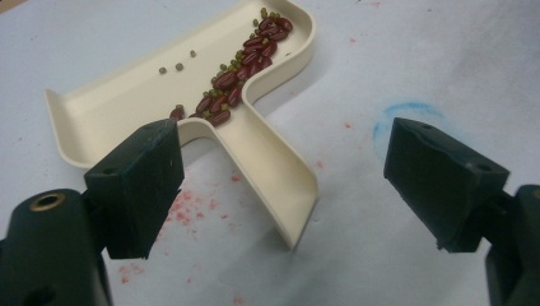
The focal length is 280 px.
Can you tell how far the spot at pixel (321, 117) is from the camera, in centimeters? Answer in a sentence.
The estimated depth of the spot at pixel (321, 117) from the camera is 16.2 cm.

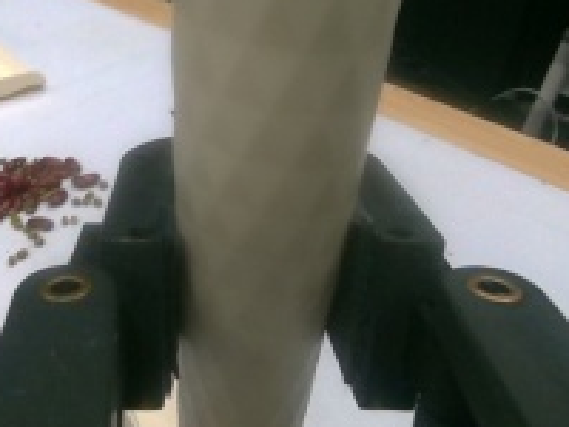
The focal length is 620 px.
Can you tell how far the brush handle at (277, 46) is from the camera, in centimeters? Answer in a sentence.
The estimated depth of the brush handle at (277, 46) from the camera is 6.2 cm.

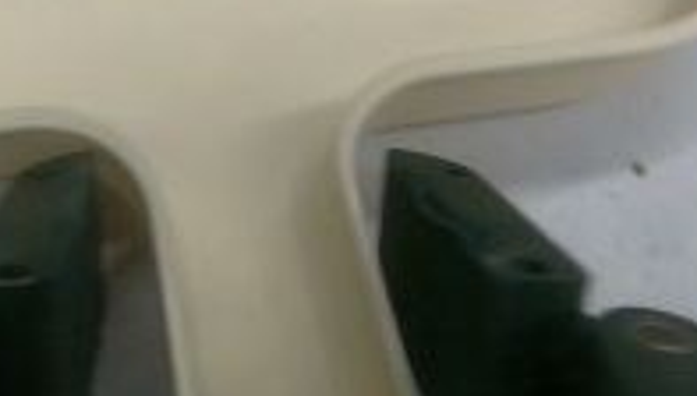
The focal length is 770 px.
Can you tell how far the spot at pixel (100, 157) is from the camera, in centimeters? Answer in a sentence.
The estimated depth of the spot at pixel (100, 157) from the camera is 9.4 cm.

